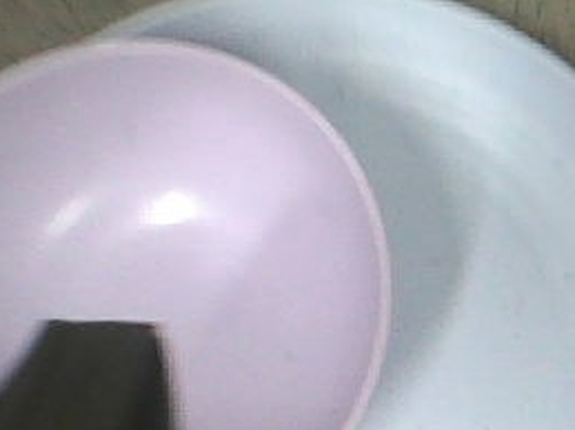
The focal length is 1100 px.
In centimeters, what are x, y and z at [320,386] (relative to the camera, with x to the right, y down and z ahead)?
(0.9, 4.5, 29.7)

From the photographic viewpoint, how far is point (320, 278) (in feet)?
1.022

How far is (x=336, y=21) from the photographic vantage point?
33.6cm

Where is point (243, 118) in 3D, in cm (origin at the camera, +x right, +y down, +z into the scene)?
(-1.2, -2.7, 30.6)

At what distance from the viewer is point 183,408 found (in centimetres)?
31.7

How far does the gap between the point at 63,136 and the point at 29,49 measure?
76mm

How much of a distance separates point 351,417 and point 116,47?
11.8 centimetres

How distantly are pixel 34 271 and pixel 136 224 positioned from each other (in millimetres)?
31

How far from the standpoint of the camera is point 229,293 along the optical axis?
1.063 feet

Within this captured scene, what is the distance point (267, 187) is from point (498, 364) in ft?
0.273

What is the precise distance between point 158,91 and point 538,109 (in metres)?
0.113

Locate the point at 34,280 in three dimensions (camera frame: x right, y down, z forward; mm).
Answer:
(-70, 18, 324)

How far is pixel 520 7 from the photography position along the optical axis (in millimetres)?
361

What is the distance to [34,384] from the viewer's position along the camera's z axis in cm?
10.0

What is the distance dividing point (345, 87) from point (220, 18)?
44 mm

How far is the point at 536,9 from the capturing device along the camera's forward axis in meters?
0.360

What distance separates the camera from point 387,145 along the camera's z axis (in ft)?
1.103

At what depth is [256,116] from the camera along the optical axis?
0.992 ft
